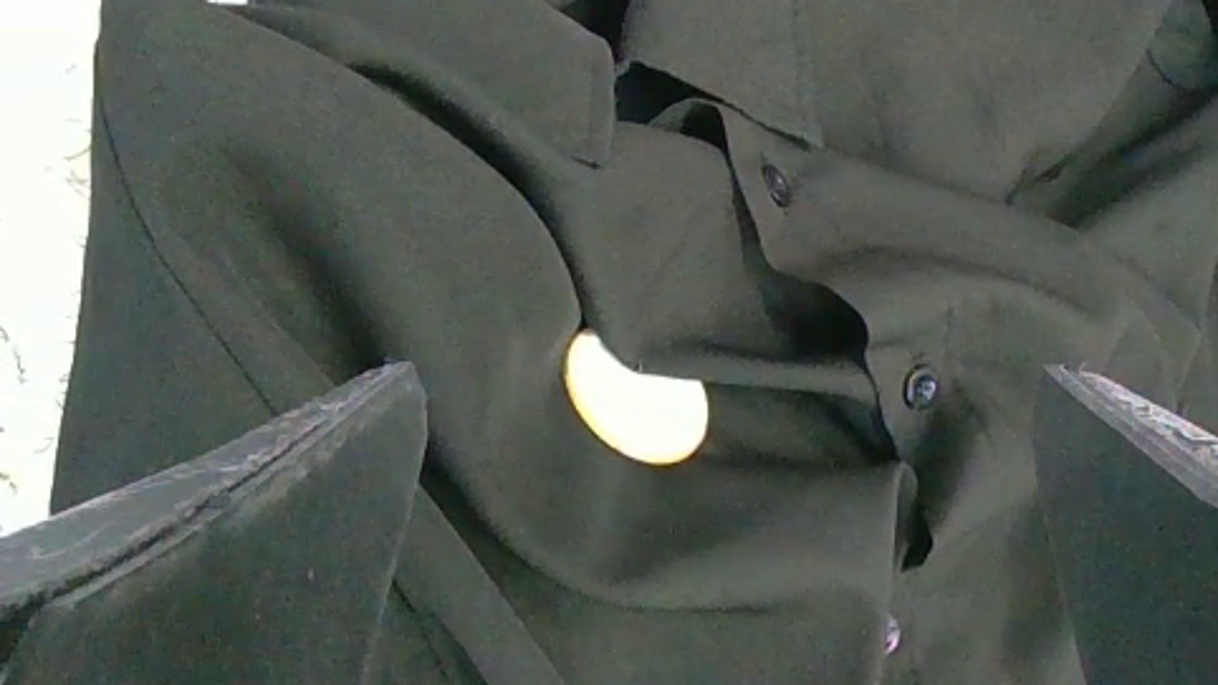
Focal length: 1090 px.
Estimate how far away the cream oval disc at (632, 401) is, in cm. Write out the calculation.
Actual size ≈ 2.2 cm
Edge pixels: (611, 448), (645, 374)
Size in pixels = √((645 - 611)² + (448 - 374)²) = 81 px
Depth = focal length · actual size / size in pixels = 1090 · 2.2 / 81 = 29.6 cm
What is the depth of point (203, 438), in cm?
20.0
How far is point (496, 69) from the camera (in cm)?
25.3
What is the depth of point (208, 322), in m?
0.20
